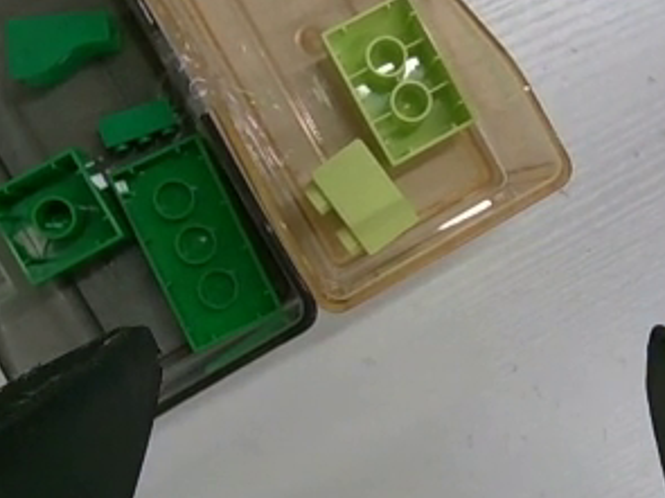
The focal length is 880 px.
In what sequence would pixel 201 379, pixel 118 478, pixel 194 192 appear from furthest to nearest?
pixel 194 192 → pixel 201 379 → pixel 118 478

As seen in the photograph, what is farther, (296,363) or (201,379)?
(296,363)

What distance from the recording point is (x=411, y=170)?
0.988 feet

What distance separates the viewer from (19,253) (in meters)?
0.280

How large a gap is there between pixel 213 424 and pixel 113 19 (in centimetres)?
13.8

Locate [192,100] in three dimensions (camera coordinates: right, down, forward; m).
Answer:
(-0.040, -0.043, 0.261)

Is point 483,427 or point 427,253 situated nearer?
point 427,253

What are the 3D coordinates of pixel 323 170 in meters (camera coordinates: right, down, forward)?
(-0.002, -0.024, 0.271)

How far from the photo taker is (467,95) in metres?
0.303

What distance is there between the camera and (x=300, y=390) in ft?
1.005

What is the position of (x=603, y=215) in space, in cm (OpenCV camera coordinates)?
(9.6, -1.2, 30.6)

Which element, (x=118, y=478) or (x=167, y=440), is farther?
(x=167, y=440)

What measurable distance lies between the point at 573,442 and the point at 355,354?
8.4cm

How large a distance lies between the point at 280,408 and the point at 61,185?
102 millimetres

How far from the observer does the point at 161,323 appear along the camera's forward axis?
303 millimetres

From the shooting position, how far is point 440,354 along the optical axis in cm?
30.6

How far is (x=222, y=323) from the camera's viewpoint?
292 mm

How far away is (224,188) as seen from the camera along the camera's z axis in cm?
29.0

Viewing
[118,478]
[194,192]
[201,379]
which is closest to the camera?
[118,478]

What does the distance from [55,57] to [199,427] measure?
0.129 meters

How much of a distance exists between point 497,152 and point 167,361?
132mm

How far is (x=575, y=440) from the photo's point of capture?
307 millimetres

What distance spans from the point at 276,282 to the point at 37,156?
9.1 cm
